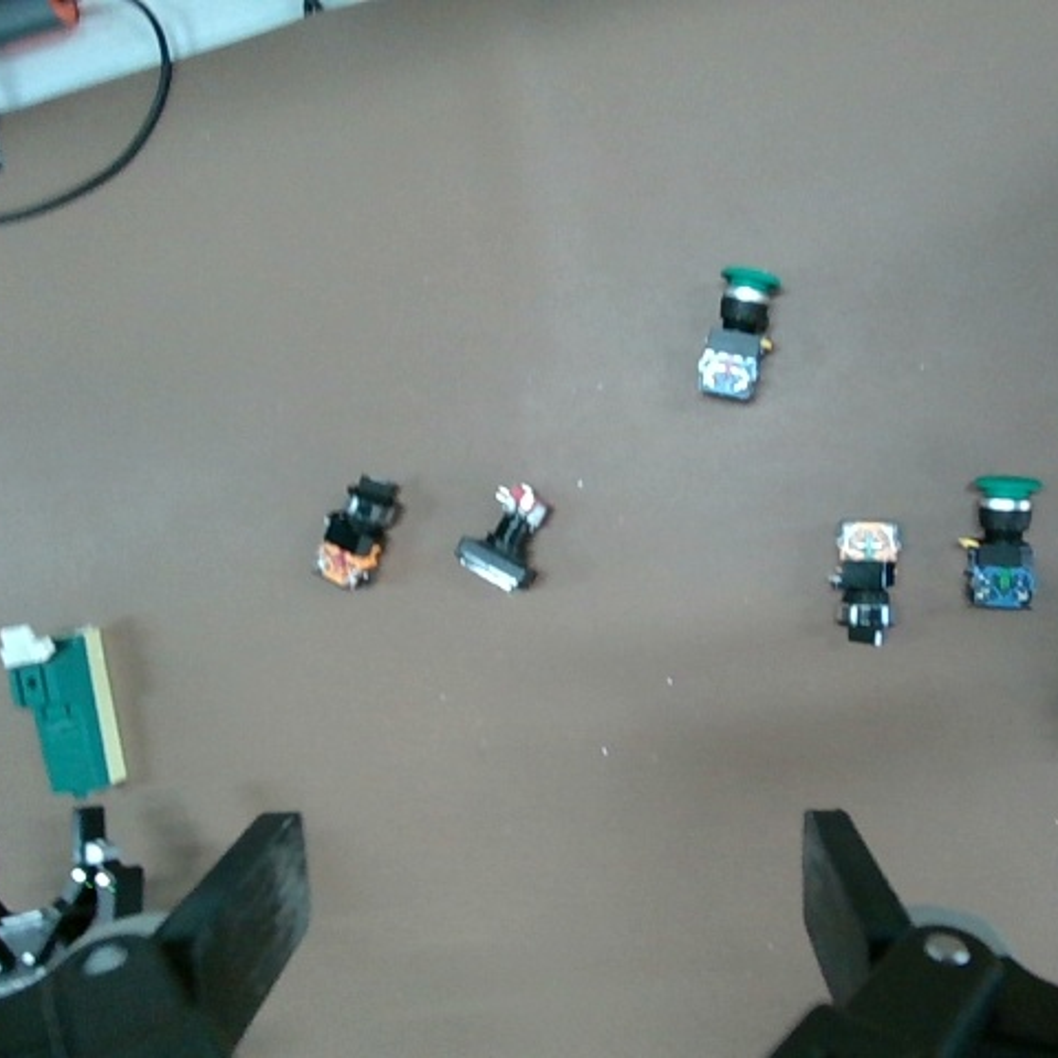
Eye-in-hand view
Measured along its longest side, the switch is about 12.4 cm.
